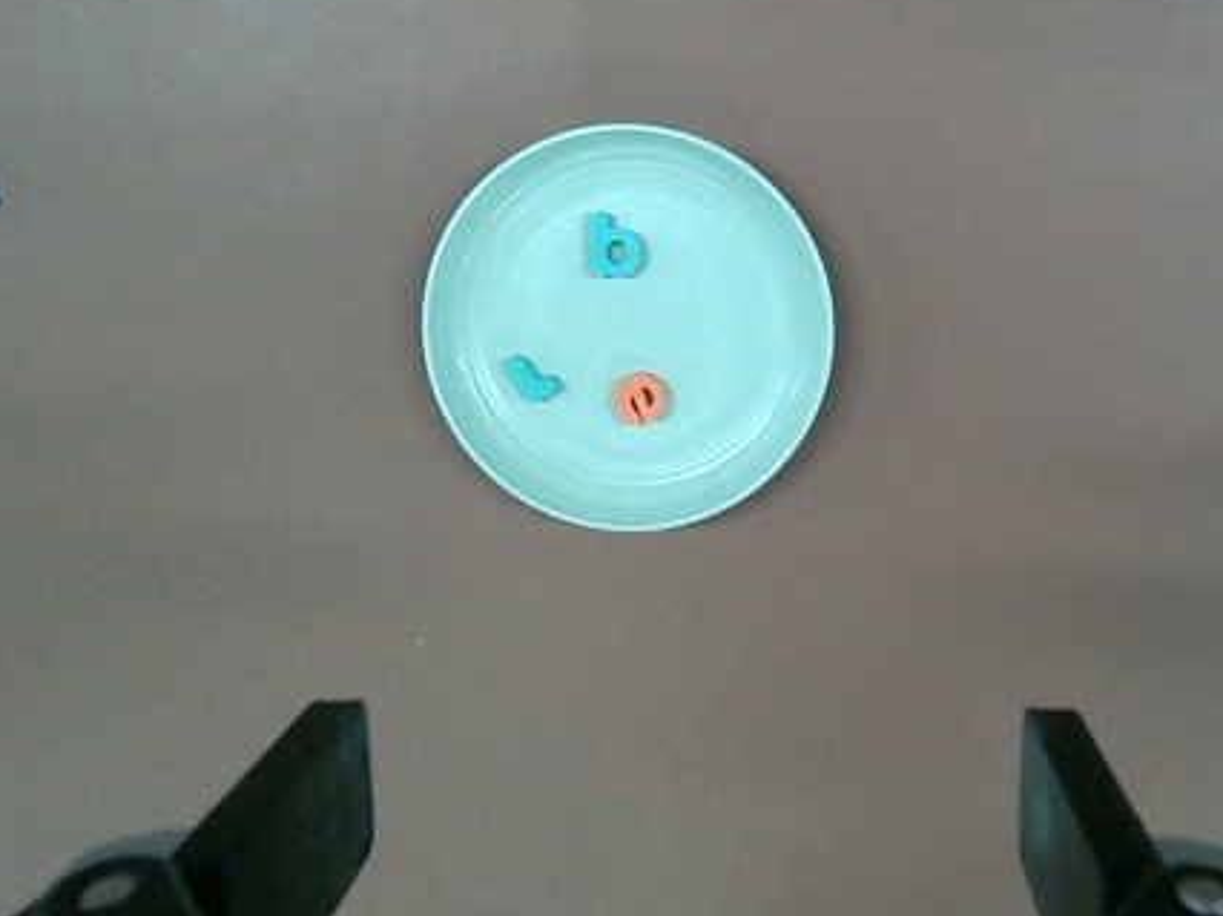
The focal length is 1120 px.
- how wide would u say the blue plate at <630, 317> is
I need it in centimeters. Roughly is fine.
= 20
